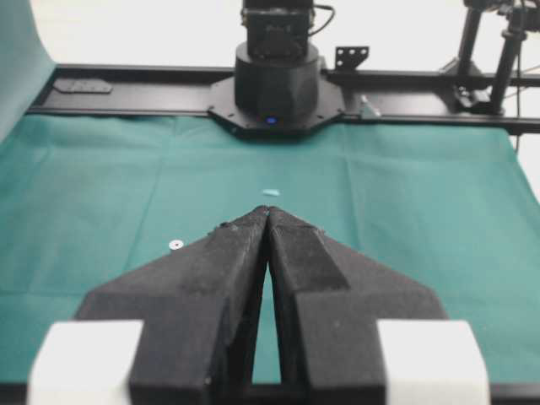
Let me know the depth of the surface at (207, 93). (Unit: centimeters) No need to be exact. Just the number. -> 82
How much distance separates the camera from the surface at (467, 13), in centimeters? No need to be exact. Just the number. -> 81
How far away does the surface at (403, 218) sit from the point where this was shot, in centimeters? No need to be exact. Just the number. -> 58
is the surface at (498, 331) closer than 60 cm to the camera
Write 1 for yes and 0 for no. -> 1
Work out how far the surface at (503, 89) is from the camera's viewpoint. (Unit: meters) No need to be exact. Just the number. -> 0.80
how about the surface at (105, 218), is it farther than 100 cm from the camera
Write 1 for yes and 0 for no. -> 0
